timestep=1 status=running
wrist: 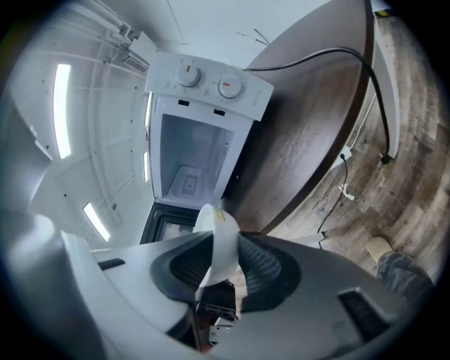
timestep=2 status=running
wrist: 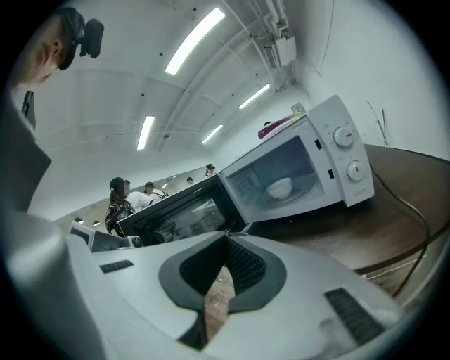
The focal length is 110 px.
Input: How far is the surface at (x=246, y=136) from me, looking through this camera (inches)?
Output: It's about 167.9 inches away.
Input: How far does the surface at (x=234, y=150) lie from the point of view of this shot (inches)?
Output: Looks like 183.9 inches.
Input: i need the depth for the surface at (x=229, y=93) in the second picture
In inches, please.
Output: Roughly 118.6 inches from the viewpoint.
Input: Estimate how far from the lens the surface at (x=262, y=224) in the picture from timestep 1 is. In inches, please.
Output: It's 6.4 inches away.
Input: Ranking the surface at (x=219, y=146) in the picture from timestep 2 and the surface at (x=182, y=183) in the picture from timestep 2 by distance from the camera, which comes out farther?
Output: The surface at (x=219, y=146) in the picture from timestep 2, I'd say.
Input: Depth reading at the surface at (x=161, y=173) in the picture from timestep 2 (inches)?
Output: 146.5 inches, roughly.
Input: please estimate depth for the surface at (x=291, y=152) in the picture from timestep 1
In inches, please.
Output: It's about 5.2 inches away.
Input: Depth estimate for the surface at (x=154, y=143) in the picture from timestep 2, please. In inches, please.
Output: 131.3 inches from the camera.
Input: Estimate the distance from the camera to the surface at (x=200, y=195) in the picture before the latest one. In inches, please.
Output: Depth: 17.2 inches.
